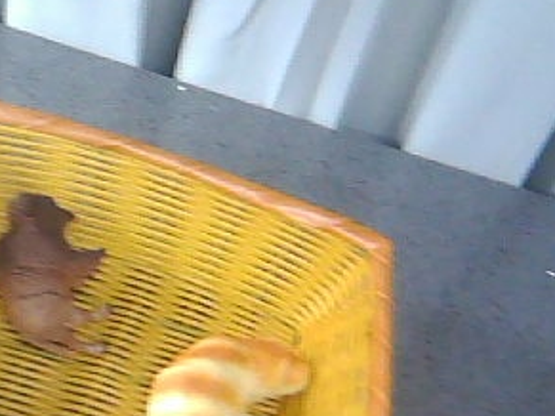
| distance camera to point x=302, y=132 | 71.7 centimeters |
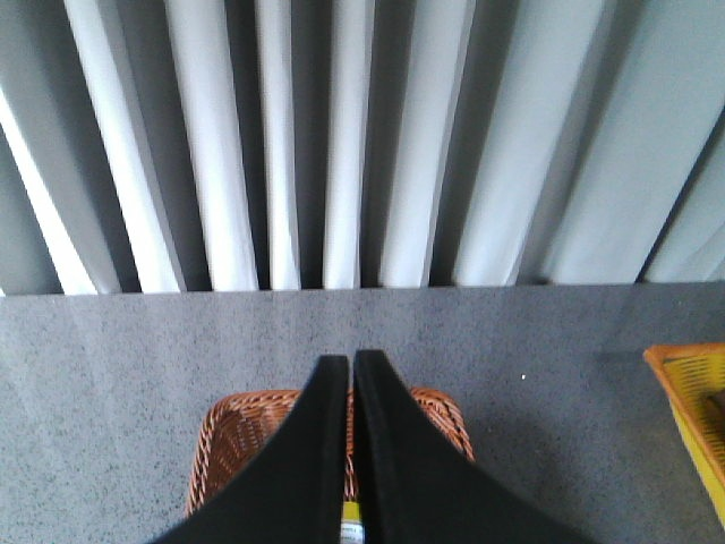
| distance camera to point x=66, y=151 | 60.2 centimeters |
